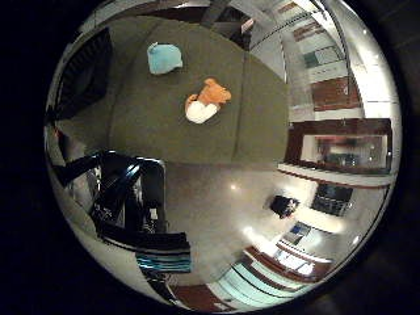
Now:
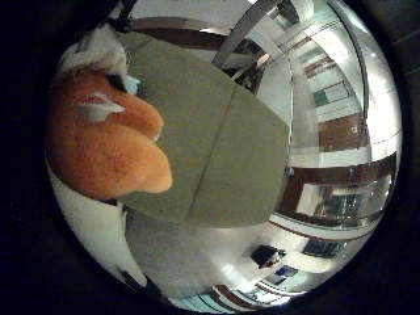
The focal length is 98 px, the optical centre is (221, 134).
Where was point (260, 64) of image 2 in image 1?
[246, 29]
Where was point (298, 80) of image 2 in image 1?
[288, 43]
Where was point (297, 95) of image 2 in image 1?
[288, 57]
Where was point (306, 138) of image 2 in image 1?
[300, 96]
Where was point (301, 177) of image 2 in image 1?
[301, 130]
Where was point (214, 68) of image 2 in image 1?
[223, 38]
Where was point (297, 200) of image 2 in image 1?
[300, 149]
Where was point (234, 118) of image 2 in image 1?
[248, 76]
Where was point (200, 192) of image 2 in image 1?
[238, 130]
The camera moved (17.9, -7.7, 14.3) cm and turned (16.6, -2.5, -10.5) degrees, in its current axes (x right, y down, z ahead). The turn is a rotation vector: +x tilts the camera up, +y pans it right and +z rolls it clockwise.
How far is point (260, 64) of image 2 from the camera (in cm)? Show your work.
In image 1: (246, 29)
Lens distortion: too large to triangulate
Depth by eye ≈ 452.8 cm
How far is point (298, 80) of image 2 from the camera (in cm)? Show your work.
In image 1: (288, 43)
Lens distortion: too large to triangulate
Depth by eye ≈ 215.2 cm
